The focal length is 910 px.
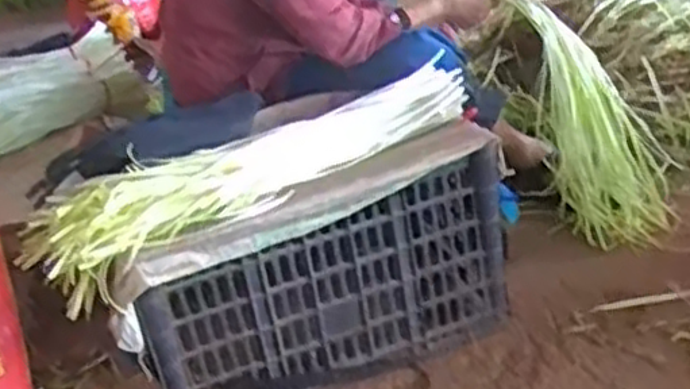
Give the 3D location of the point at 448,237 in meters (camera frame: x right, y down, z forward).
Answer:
(0.141, 0.058, 1.237)

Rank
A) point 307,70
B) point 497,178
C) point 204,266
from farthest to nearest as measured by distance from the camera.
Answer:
1. point 307,70
2. point 497,178
3. point 204,266

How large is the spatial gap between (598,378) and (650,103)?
0.784 metres

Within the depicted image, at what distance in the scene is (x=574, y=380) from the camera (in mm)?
1179

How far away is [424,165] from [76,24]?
1884 mm

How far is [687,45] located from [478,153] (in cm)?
86.8

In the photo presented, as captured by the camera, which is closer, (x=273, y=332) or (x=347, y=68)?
(x=273, y=332)

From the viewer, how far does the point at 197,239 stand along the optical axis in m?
1.122

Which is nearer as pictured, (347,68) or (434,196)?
(434,196)

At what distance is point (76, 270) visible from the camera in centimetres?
106.7

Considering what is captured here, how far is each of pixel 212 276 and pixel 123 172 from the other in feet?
0.544

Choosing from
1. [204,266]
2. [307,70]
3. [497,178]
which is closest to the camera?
[204,266]

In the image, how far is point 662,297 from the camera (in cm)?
135.2

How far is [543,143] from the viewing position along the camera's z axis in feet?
5.281

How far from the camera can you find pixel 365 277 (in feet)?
3.991

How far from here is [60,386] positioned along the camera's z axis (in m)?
1.379

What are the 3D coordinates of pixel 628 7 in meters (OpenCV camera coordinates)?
(0.626, -0.413, 1.984)

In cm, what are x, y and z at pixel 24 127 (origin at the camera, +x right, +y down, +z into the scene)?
(-57.5, -12.0, 167.0)

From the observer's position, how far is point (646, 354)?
1229mm

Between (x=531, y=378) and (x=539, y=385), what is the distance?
0.086 ft

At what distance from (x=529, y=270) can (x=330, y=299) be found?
39.0cm

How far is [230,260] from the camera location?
113.7cm

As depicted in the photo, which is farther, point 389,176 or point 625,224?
point 625,224
